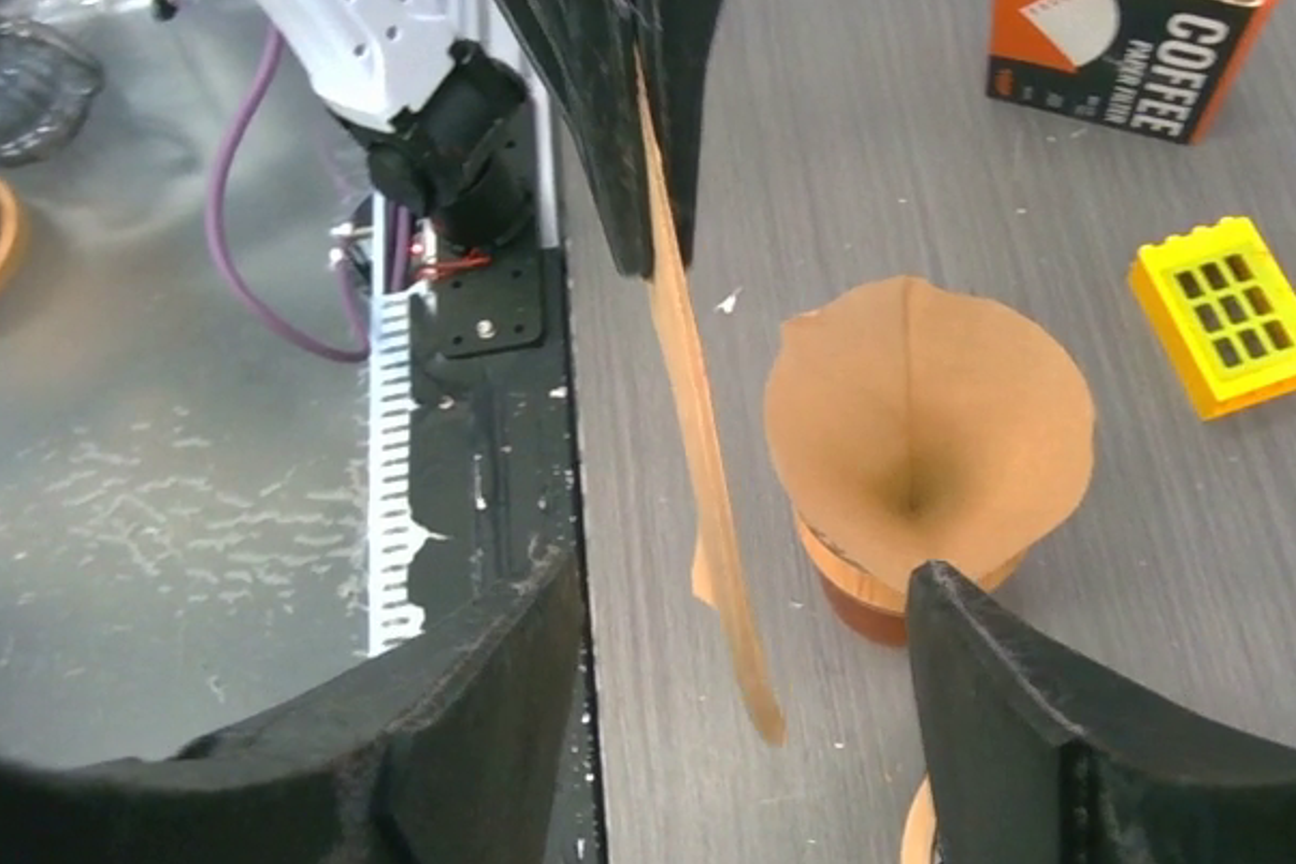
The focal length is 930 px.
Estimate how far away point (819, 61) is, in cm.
62.5
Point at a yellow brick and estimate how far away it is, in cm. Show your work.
Location: (1249, 353)
Edges: (1186, 234), (1272, 398)
Size in the image = sqrt((1272 - 1186)^2 + (398 - 234)^2) = 185 px
Physical size ≈ 10.2 cm
Distance = focal length * physical size / size in the image = 930 * 10.2 / 185 = 51.3 cm
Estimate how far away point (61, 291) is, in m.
0.645
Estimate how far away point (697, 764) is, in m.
0.496
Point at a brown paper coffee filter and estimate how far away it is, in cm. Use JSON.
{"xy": [927, 392], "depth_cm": 35.1}
